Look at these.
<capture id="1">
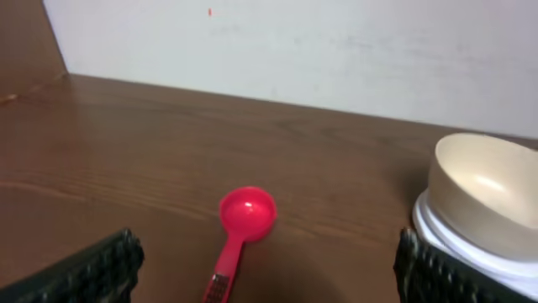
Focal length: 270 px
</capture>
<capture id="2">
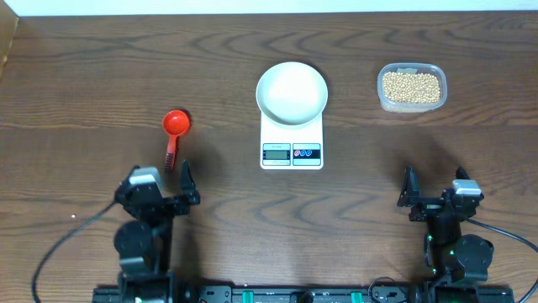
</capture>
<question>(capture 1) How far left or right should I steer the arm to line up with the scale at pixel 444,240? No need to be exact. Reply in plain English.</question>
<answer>Something like 19 cm right.</answer>
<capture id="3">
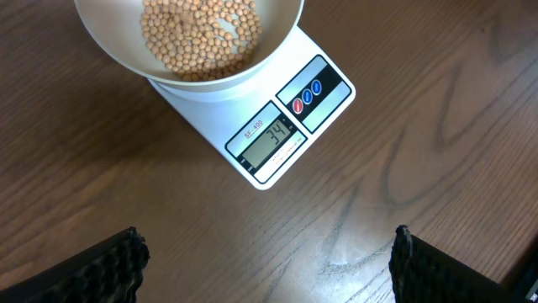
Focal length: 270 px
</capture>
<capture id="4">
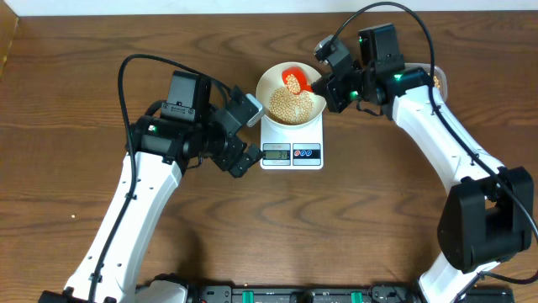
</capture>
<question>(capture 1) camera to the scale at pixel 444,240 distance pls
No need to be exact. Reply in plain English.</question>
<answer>30 cm or so.</answer>
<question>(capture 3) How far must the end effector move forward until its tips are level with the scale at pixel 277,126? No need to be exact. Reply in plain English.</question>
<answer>About 19 cm, forward only.</answer>
